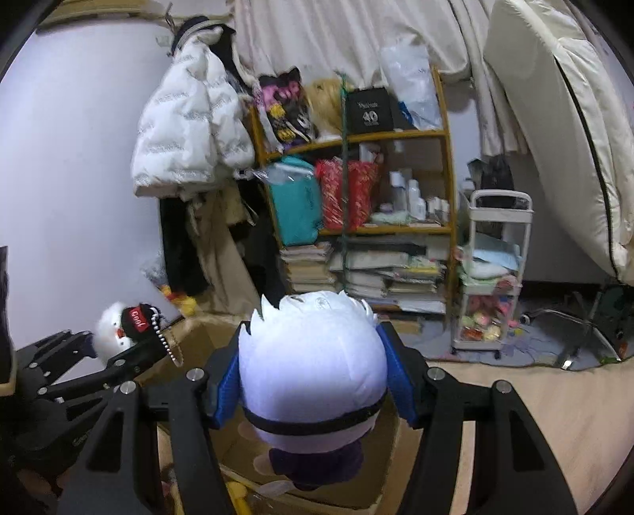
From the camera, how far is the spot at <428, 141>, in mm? 846 millimeters
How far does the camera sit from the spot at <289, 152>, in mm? 832 millimeters
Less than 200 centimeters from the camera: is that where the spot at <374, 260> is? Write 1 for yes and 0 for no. 1
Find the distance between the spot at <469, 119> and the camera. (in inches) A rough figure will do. 29 inches
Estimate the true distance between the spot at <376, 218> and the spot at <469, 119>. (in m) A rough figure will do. 0.61 meters
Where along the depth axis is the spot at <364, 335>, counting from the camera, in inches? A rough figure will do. 4 inches
